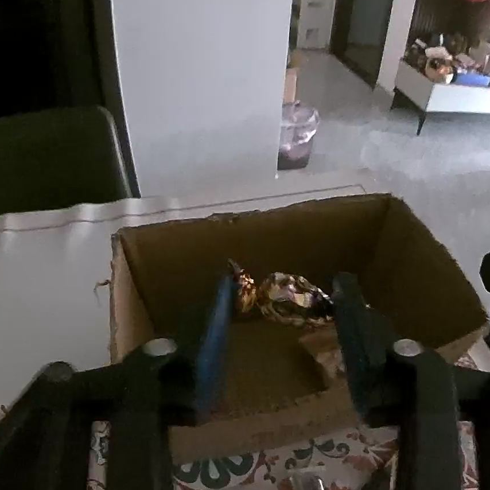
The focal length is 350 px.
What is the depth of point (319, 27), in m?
3.13
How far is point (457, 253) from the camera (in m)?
1.43
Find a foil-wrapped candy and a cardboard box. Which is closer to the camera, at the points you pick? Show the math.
Foil-wrapped candy: pixel (286, 298), depth ≈ 11.8 cm
Cardboard box: pixel (299, 238), depth ≈ 29.0 cm
Compare the depths: 11.8 < 29.0
Closer: foil-wrapped candy
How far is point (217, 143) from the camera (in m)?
1.36
